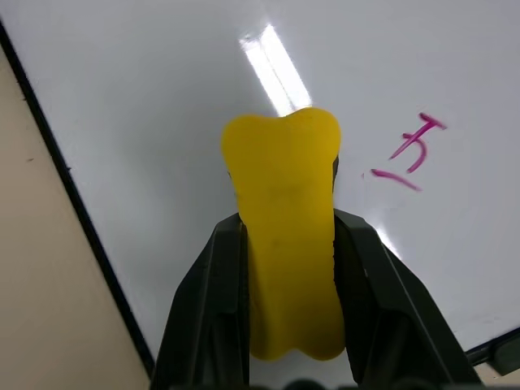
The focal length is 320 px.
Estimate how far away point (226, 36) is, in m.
0.127
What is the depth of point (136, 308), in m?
0.122
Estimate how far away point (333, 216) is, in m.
0.082
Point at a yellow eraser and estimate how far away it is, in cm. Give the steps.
Pixel: (279, 158)
Edges: (280, 117), (285, 351)
Apparent size = √((285 − 280)² + (351 − 117)²) = 234 px
True size ≈ 6.2 cm
Distance from the camera = focal length × true size ÷ apparent size = 320 × 6.2 ÷ 234 = 8.5 cm
